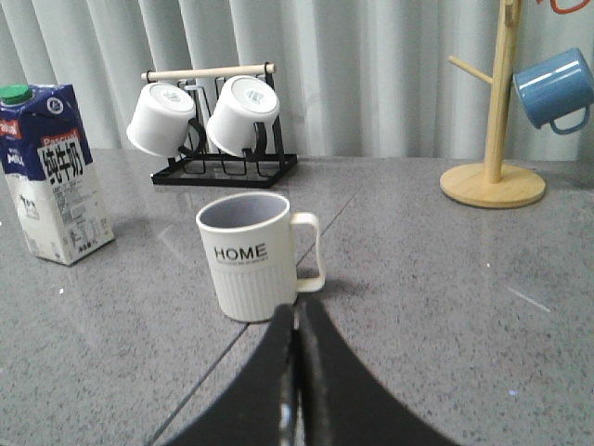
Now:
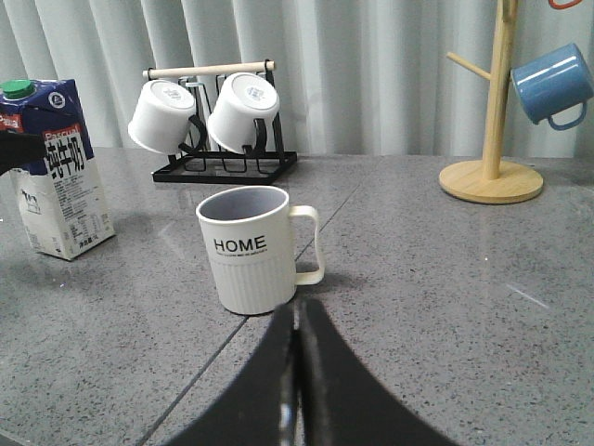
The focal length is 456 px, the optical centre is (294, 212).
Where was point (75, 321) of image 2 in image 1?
[75, 327]
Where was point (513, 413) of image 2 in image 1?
[516, 423]
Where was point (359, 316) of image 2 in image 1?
[361, 323]
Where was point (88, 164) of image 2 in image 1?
[87, 169]
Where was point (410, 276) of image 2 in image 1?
[412, 282]
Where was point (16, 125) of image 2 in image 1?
[13, 131]
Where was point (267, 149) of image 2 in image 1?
[267, 151]
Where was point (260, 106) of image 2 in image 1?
[260, 109]
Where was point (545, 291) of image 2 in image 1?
[547, 298]
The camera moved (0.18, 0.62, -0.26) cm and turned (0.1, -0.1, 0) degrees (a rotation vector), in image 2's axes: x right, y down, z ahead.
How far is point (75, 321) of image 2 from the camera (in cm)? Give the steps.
Match in image 1: (75, 327)
Lens distortion: small
Corrected for the turn = (75, 327) rotated by (-0.1, 0.1, 0) degrees = (76, 328)
Parallax in y = 328 - 321 = 7 px, too small to triangulate
Depth: about 43.7 cm
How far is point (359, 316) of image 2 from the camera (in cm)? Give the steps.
Match in image 1: (361, 323)
Lens distortion: small
Corrected for the turn = (361, 323) rotated by (-0.1, 0.1, 0) degrees = (362, 324)
Parallax in y = 324 - 316 = 8 px, too small to triangulate
Depth: about 39.5 cm
